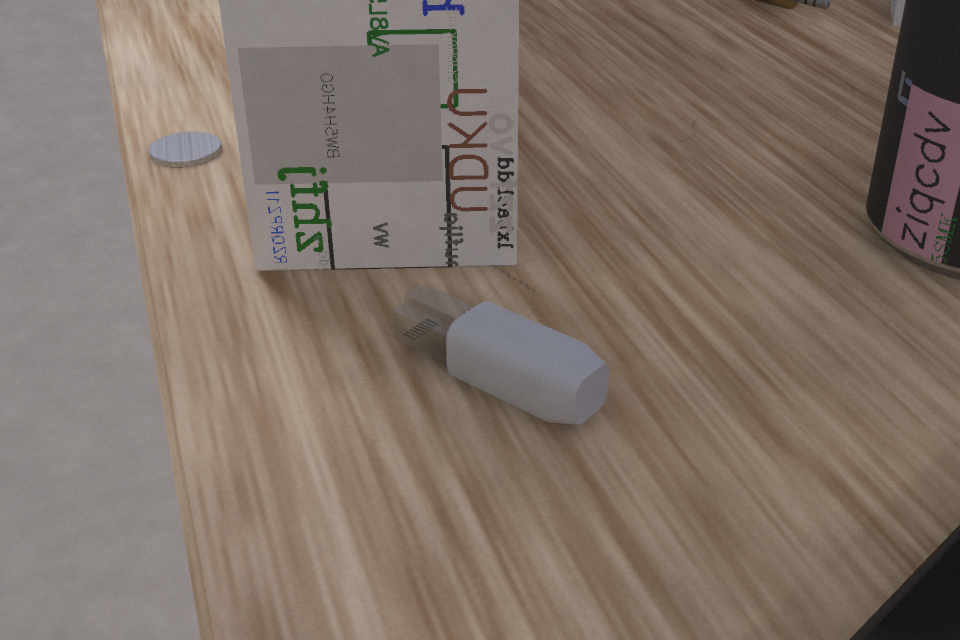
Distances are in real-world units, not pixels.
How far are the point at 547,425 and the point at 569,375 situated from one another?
0.013m

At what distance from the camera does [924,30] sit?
238 mm

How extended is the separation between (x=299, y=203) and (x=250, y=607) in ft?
0.338

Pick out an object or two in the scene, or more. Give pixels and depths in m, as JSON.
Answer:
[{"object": "coin", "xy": [185, 149], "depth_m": 0.314}]

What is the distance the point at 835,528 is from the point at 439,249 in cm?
11.0

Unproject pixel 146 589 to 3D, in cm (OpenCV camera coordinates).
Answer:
(-37.1, 30.0, 127.7)

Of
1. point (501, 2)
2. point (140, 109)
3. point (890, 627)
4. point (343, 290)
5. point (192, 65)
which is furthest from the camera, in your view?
point (192, 65)

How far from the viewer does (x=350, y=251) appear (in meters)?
0.260

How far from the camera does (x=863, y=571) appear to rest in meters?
0.182

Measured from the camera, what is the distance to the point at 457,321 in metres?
0.220

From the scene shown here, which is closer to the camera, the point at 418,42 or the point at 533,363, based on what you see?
the point at 533,363

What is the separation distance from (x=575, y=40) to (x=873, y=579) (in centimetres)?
25.2

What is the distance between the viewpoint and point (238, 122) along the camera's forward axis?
0.242 metres

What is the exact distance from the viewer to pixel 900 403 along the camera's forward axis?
0.219 m

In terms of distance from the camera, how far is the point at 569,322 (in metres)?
0.243

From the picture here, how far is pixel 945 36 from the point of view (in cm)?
23.3

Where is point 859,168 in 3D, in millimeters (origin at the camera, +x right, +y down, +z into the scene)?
(101, -40, 305)

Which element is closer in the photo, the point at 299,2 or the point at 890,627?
the point at 890,627
